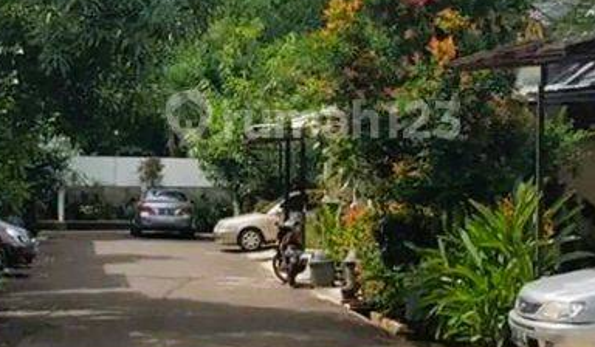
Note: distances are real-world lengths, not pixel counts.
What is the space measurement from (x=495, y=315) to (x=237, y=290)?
8.87m

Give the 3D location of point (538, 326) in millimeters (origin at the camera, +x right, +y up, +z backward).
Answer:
(2197, -1390, -12541)

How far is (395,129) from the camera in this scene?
16.6m

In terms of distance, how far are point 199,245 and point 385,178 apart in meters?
20.6

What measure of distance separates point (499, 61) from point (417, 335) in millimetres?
4048

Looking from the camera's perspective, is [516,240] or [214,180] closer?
[516,240]

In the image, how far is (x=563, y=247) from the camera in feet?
52.5

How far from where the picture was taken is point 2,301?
20753 mm

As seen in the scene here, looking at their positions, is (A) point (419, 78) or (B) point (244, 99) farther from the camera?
(B) point (244, 99)

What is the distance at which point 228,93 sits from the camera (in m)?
40.2

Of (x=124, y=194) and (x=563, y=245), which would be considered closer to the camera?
(x=563, y=245)

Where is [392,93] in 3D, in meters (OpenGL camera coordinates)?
(1.17, 0.98, -16.76)

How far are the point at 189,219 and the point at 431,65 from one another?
80.0 feet

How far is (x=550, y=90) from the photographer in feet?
64.8

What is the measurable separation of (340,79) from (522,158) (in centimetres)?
252

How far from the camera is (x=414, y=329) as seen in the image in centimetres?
1649

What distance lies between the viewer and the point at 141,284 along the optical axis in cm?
2377

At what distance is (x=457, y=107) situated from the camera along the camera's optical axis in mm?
16305

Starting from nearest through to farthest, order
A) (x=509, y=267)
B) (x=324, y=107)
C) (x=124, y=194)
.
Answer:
(x=509, y=267) → (x=324, y=107) → (x=124, y=194)

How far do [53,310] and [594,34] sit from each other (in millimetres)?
10274

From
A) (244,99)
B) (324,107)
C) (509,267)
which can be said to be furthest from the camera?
(244,99)

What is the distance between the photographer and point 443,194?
16.4 m

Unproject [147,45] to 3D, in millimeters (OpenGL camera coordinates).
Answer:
(-1808, 1545, -16551)
